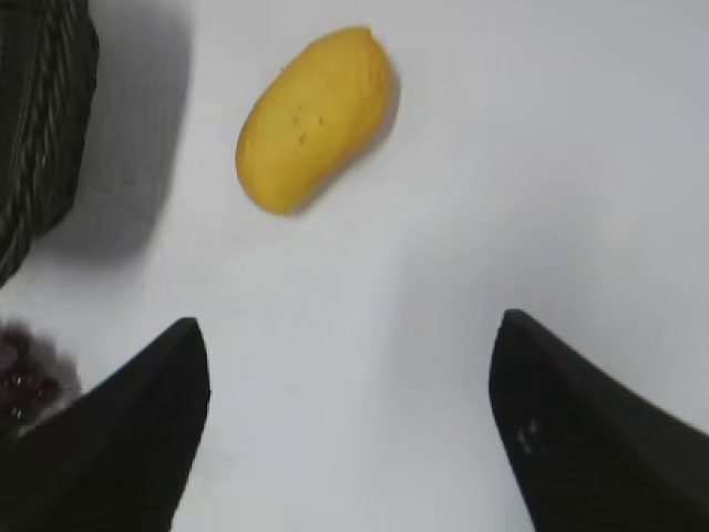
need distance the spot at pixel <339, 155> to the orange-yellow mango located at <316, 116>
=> 26 mm
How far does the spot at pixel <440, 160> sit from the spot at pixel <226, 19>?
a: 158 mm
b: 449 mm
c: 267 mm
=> a
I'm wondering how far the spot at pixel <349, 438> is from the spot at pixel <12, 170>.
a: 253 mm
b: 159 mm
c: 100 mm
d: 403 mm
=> a
